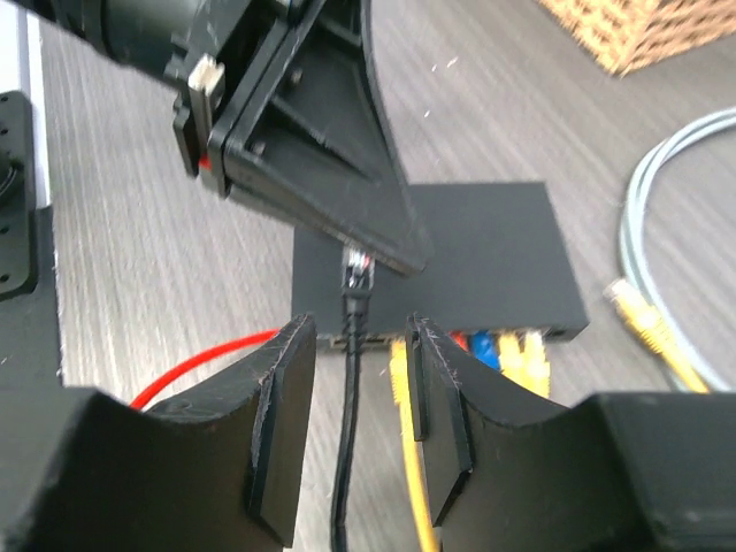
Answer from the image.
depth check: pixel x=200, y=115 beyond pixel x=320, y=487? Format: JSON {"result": false}
